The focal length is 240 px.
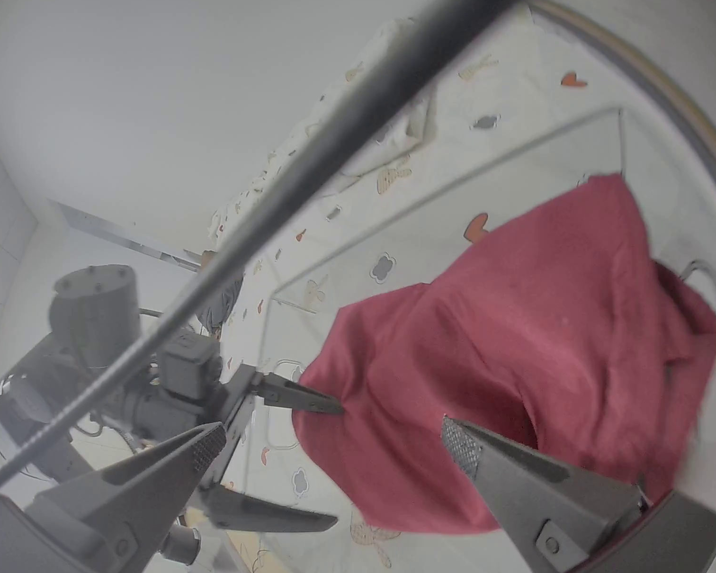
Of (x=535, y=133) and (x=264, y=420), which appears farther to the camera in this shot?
(x=264, y=420)

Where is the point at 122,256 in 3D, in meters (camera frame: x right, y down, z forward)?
(-3.392, -0.503, 2.630)

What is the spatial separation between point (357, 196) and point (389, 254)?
0.189 m

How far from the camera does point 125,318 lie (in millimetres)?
113

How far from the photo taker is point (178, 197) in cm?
151.5

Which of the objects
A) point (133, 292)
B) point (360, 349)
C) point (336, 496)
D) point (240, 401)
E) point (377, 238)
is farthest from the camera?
point (377, 238)

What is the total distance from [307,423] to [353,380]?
0.065 metres

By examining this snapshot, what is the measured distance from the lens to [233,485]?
0.480m

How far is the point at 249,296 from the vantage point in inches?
32.39

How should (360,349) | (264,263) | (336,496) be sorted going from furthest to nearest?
1. (264,263)
2. (336,496)
3. (360,349)

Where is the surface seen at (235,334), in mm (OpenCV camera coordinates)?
(-449, 173, 822)

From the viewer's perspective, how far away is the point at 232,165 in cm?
124.1

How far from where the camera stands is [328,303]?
436 millimetres

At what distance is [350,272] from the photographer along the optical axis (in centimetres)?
41.9

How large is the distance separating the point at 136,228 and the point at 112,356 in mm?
2869

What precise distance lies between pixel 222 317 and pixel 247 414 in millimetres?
942

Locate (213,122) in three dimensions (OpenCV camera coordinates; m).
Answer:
(-0.687, -0.825, 0.965)

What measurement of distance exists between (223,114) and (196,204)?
2.975ft

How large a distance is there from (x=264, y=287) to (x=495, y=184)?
65.0 cm

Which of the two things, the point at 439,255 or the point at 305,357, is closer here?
the point at 439,255

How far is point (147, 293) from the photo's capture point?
278.6cm

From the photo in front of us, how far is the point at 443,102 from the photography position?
38.3 cm

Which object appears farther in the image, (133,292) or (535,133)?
(535,133)
